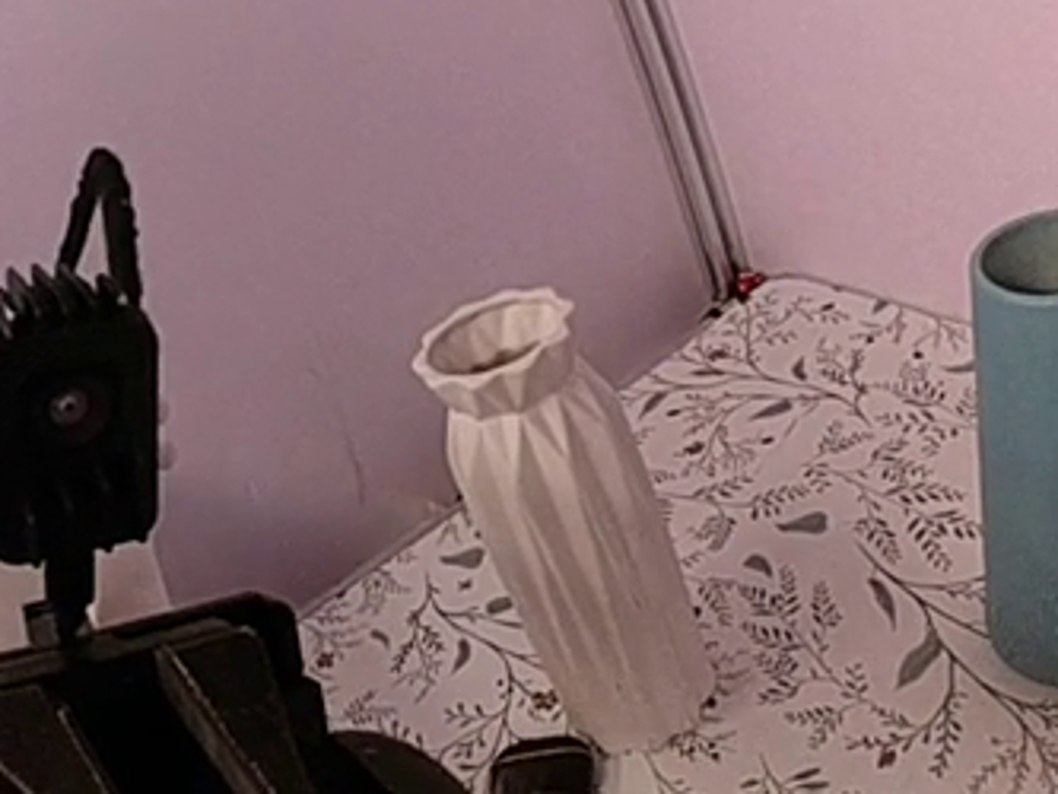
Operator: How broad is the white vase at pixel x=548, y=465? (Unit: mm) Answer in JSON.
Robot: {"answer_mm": 76}
